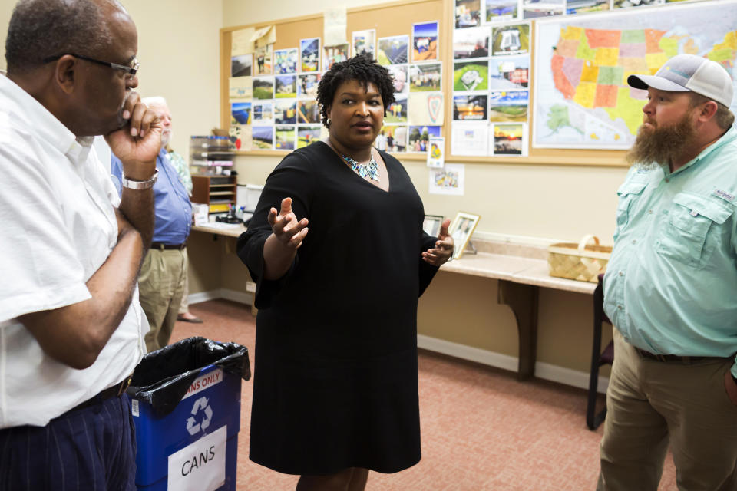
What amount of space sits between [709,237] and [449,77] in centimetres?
249

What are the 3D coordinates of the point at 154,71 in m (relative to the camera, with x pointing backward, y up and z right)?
(-4.80, 1.44, -1.77)

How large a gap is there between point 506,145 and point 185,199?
197 cm

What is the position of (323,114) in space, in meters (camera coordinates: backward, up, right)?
(-1.78, 0.40, -0.14)

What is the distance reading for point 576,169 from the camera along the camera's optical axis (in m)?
3.43

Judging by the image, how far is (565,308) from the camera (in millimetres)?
3568

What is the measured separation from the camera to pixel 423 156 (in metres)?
4.05

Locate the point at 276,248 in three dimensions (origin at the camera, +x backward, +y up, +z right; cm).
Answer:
(-137, -1, -22)

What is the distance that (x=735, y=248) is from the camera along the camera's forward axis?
162 cm

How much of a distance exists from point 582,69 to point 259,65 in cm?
276

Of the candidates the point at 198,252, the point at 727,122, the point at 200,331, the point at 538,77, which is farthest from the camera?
the point at 198,252

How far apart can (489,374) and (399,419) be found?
7.40ft

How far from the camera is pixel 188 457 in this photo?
6.18ft

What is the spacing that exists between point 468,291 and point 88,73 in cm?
328

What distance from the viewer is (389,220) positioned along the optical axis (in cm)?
158

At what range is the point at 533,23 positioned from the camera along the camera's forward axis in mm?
3465

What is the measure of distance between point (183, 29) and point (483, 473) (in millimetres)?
4279

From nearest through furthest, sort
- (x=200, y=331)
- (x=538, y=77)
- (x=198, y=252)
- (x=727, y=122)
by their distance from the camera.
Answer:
1. (x=727, y=122)
2. (x=538, y=77)
3. (x=200, y=331)
4. (x=198, y=252)

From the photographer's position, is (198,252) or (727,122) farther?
(198,252)

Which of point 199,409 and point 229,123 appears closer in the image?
point 199,409

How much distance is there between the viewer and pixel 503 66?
3.61m

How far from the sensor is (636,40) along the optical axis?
3.15 m
